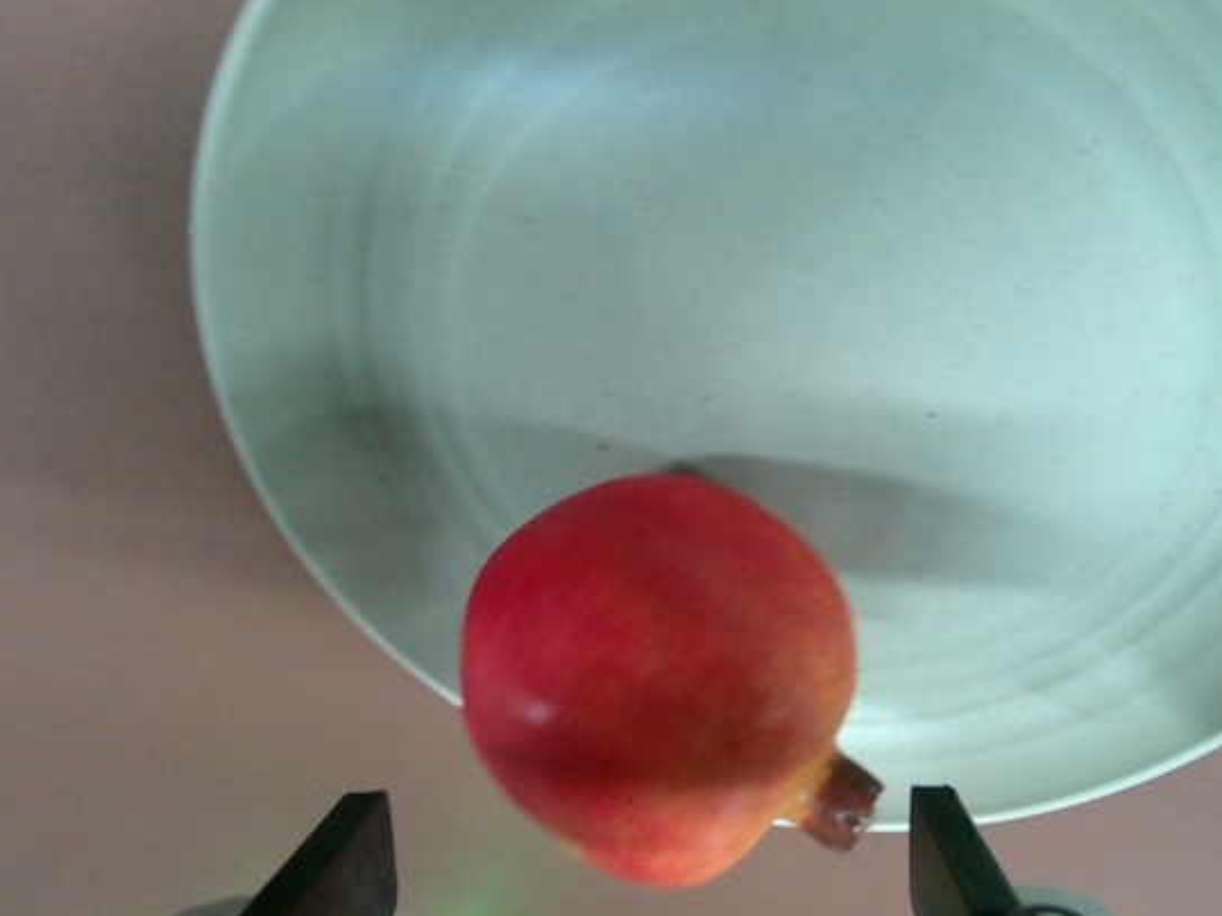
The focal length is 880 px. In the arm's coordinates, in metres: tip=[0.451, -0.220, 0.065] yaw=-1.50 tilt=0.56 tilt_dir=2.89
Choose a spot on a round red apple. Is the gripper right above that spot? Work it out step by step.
Round red apple: pixel (660, 676)
Going straight down, the gripper lands at: (657, 791)
Gap right in the image ≈ -0.002 m
Gap up in the image ≈ 0.020 m
Image right, in the arm's axes = (cos(yaw), sin(yaw)) = (cos(-1.50), sin(-1.50)) = (0.071, -0.997)
Image up, in the arm's axes = (-sin(yaw), cos(yaw)) = (0.997, 0.071)
Move = gap right × image right + gap up × image up = -0.002 × (0.071, -0.997) + 0.020 × (0.997, 0.071) = (0.020, 0.003) m
New position = tip + move = (0.451, -0.220) + (0.020, 0.003) = (0.471, -0.217) m
Distance to move = √(0.020² + 0.003²) = 0.02022 m
Lined up (within 0.02 m)? 0.02022 ≥ 0.02, so no
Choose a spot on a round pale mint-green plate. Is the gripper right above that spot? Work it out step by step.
Round pale mint-green plate: pixel (1116, 395)
Going straight down, the gripper lands at: (657, 791)
Gap right in the image ≈ 0.077 m
Gap up in the image ≈ 0.062 m
Image right, in the arm's axes = (cos(yaw), sin(yaw)) = (cos(-1.50), sin(-1.50)) = (0.071, -0.997)
Image up, in the arm's axes = (-sin(yaw), cos(yaw)) = (0.997, 0.071)
Move = gap right × image right + gap up × image up = 0.077 × (0.071, -0.997) + 0.062 × (0.997, 0.071) = (0.067, -0.072) m
New position = tip + move = (0.451, -0.220) + (0.067, -0.072) = (0.518, -0.292) m
Distance to move = √(0.067² + (-0.072)²) = 0.098 m
Lined up (within 0.02 m)? 0.098 ≥ 0.02, so no
